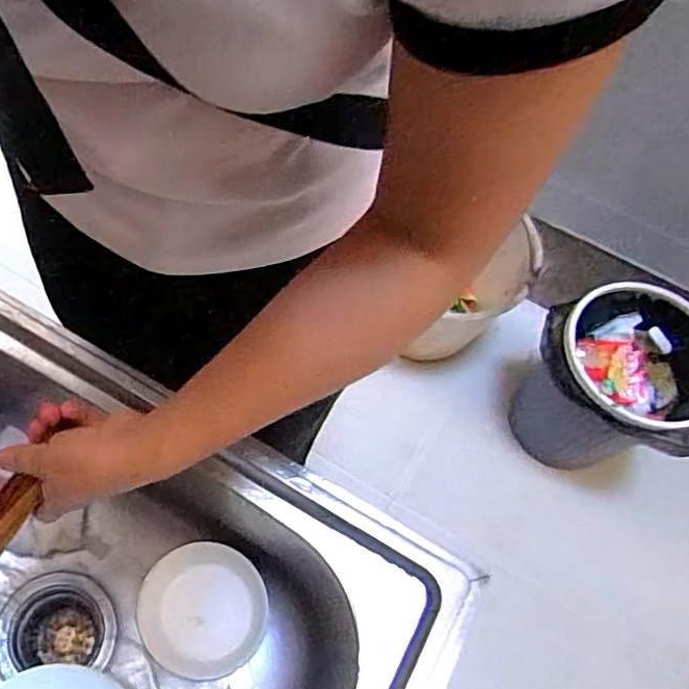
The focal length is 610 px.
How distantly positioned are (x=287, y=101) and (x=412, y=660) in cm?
33.4

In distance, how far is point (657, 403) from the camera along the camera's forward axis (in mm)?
1098

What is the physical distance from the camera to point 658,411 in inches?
43.18

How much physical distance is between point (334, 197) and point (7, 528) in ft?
0.992

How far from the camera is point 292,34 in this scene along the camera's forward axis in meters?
0.229

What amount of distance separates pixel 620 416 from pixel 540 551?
366 millimetres

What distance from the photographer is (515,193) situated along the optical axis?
288 millimetres

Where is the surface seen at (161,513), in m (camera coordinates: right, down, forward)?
(-0.175, 0.161, 0.531)

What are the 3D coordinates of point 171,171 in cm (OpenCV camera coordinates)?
(-10.3, -9.6, 34.8)

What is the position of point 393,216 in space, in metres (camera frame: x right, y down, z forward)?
(0.018, -0.057, 0.305)

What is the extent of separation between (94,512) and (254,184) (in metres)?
0.359

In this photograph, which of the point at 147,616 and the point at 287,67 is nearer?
the point at 287,67

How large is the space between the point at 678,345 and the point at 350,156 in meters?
0.879

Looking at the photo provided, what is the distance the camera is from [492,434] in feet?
4.303

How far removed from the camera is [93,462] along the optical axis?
0.322 metres

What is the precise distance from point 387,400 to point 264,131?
42.19 inches

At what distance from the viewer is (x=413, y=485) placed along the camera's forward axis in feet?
4.212

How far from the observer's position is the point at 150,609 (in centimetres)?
50.0

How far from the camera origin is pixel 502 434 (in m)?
1.310
